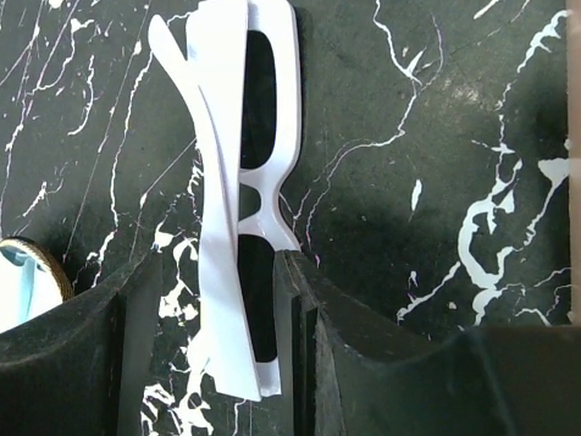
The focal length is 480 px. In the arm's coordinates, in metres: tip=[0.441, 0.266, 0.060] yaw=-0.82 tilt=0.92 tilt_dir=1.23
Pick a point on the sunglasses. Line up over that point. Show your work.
Sunglasses: at (220, 186)
Spot straight below the gripper: (243, 247)
Offset right in the image ≈ -0.008 m
Offset up in the image ≈ 0.021 m
Image right, in the arm's axes = (cos(yaw), sin(yaw)) = (cos(-0.82), sin(-0.82)) = (0.682, -0.731)
Image up, in the arm's axes = (-sin(yaw), cos(yaw)) = (0.731, 0.682)
Move = offset right × image right + offset up × image up = -0.008 × (0.682, -0.731) + 0.021 × (0.731, 0.682) = (0.010, 0.020) m
Goal = tip + move = (0.441, 0.266) + (0.010, 0.020) = (0.451, 0.286) m
Length of the move = √(0.010² + 0.020²) = 0.022 m
Lined up before the move (within 0.02 m)? 0.022 ≥ 0.02, so no
